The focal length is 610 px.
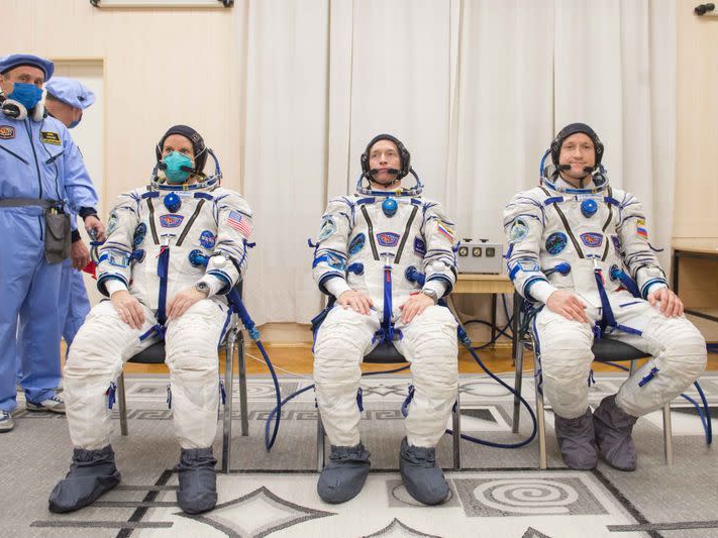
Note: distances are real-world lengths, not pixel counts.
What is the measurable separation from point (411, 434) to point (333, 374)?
34 centimetres

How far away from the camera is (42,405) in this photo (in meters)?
2.93

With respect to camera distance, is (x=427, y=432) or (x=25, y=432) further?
(x=25, y=432)

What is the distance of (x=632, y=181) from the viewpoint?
4.34 meters

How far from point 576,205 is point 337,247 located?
0.99 meters

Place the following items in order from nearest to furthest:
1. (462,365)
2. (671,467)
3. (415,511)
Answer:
(415,511) → (671,467) → (462,365)

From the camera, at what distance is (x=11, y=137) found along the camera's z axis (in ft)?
8.95

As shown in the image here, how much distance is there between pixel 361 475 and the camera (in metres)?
2.04

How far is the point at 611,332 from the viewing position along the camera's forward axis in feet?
7.83

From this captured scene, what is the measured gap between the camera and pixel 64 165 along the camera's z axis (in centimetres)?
296

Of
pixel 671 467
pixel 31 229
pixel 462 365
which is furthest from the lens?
pixel 462 365

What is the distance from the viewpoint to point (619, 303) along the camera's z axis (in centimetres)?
239

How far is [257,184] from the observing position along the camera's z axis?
4.29 m

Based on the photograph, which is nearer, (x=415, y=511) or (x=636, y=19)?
(x=415, y=511)

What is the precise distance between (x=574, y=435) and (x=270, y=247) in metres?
2.57

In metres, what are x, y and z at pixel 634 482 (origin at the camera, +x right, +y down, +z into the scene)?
(0.96, 0.74, 2.13)

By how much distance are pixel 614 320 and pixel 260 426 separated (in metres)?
1.57

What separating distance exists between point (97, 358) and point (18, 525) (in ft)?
1.71

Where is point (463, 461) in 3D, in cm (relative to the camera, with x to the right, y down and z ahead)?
(40, 74, 234)

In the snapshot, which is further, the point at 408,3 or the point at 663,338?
the point at 408,3

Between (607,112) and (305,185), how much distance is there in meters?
2.15

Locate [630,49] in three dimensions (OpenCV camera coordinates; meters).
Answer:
(1.89, -1.53, 4.27)

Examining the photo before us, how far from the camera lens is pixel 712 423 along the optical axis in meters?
2.78
